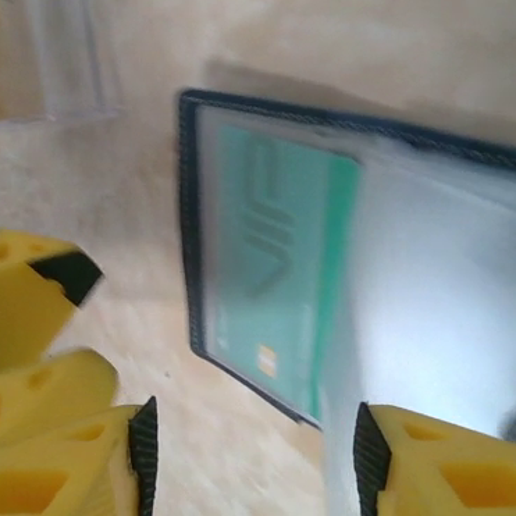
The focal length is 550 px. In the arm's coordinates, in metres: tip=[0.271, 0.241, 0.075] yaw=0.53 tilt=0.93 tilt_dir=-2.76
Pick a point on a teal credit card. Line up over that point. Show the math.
Teal credit card: pixel (284, 194)
Going straight down, the gripper lands at: (448, 330)
Offset right in the picture ≈ -0.056 m
Offset up in the picture ≈ 0.020 m
Picture right, in the arm's axes = (cos(yaw), sin(yaw)) = (cos(0.53), sin(0.53)) = (0.863, 0.506)
Picture up, in the arm's axes = (-sin(yaw), cos(yaw)) = (-0.506, 0.863)
Move = offset right × picture right + offset up × picture up = -0.056 × (0.863, 0.506) + 0.020 × (-0.506, 0.863) = (-0.058, -0.011) m
Target = tip + move = (0.271, 0.241) + (-0.058, -0.011) = (0.213, 0.230) m
Length of the move = √((-0.058)² + (-0.011)²) = 0.059 m
Lined up before moving (within 0.02 m)? 0.059 ≥ 0.02, so no
